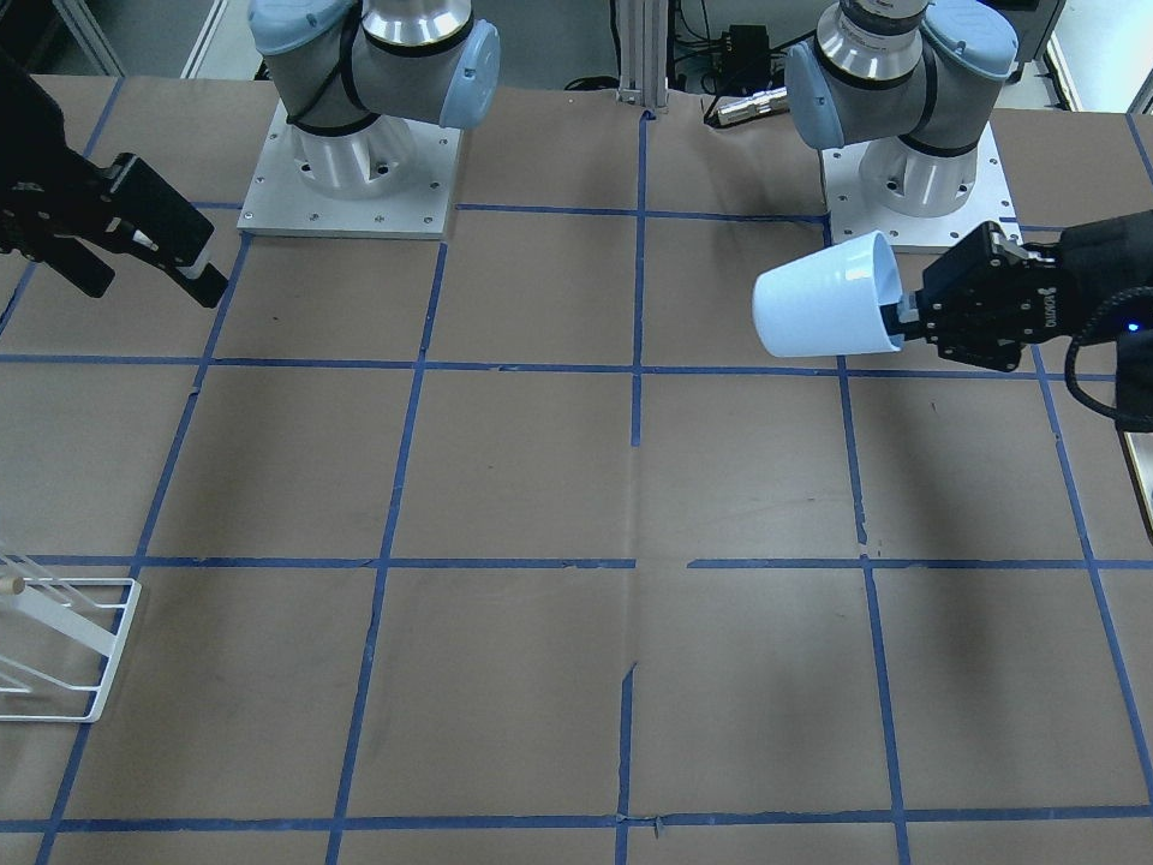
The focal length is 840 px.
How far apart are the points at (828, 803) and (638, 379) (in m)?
0.488
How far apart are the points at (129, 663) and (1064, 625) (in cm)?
89.9
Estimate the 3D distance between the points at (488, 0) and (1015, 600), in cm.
224.4
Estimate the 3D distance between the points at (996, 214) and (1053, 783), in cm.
70.0
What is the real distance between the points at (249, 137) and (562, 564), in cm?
77.2
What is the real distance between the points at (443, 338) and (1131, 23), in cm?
261.1
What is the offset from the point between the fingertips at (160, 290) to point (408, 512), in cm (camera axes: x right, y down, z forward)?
3.8, 17.0, 34.0
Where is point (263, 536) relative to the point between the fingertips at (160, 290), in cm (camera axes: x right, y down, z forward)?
-10.2, 19.3, 32.0
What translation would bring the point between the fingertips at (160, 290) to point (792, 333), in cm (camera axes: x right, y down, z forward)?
40.0, 2.7, 0.1
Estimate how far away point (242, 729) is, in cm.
75.8
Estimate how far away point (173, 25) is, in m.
2.500
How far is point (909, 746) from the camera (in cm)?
77.5
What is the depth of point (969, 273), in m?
0.498
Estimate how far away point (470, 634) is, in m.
0.810
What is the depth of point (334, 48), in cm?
89.7
